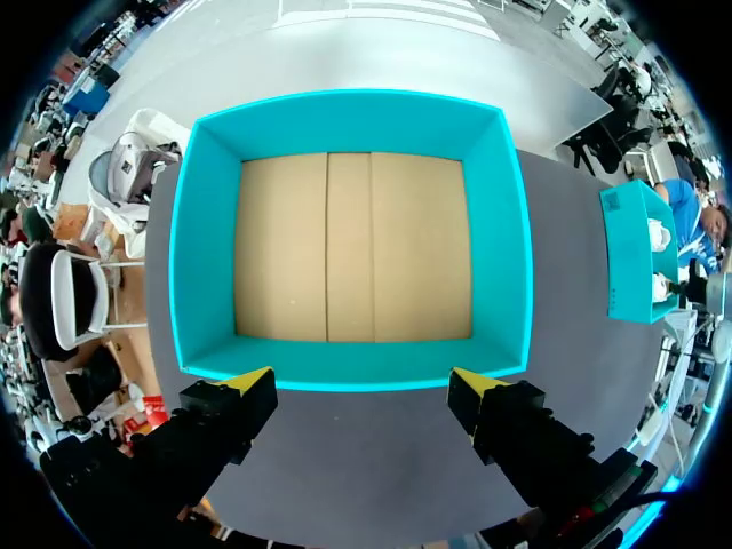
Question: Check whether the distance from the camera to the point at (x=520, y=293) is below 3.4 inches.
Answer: no

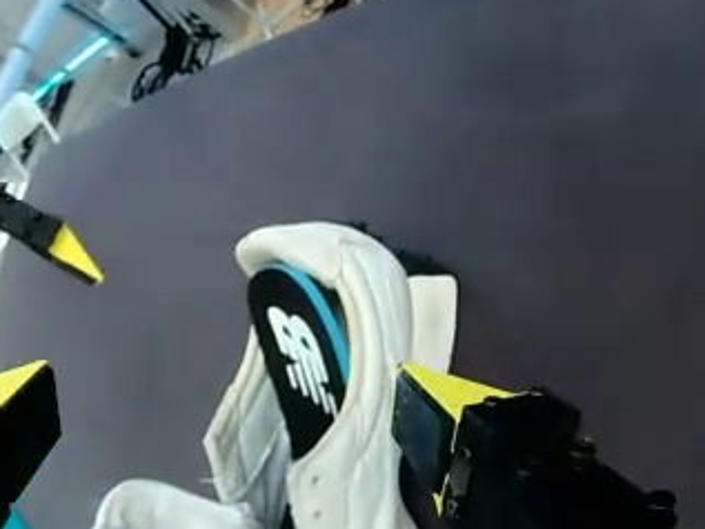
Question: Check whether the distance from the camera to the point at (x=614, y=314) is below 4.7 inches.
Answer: no

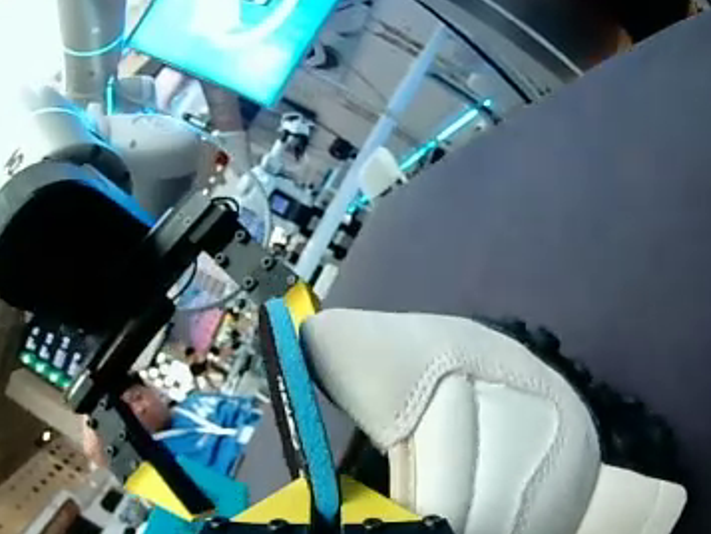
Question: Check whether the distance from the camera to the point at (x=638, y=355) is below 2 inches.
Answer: no

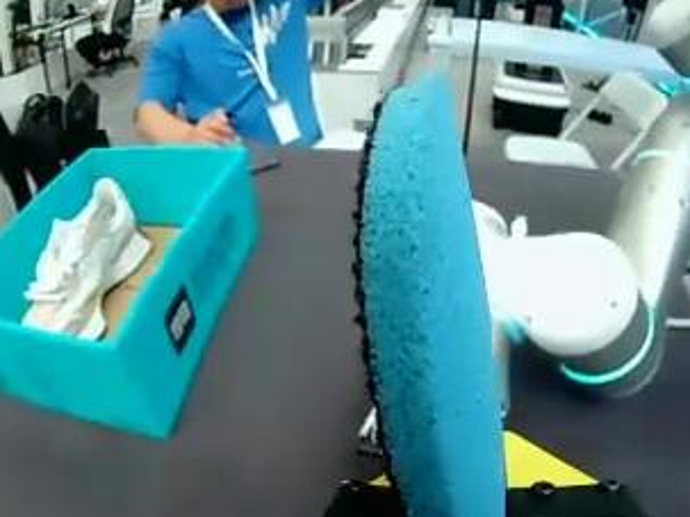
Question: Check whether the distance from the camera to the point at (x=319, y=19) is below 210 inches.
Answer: yes

